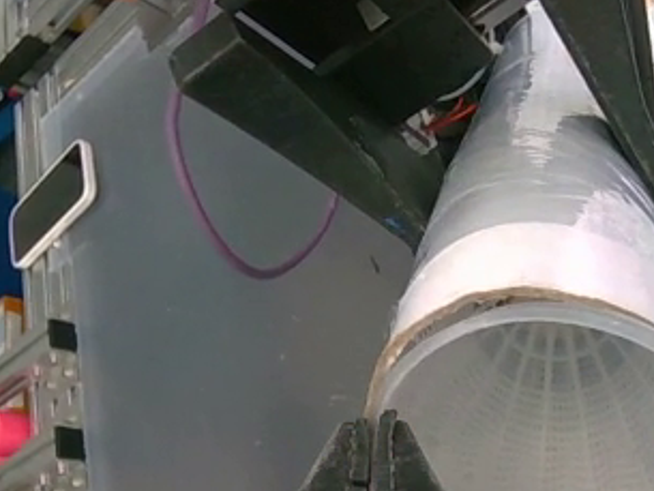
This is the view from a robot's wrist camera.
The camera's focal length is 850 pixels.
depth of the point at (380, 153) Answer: 242 mm
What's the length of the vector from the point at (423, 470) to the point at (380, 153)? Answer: 142 mm
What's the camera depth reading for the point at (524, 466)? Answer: 169 mm
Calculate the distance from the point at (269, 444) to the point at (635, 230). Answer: 466 mm
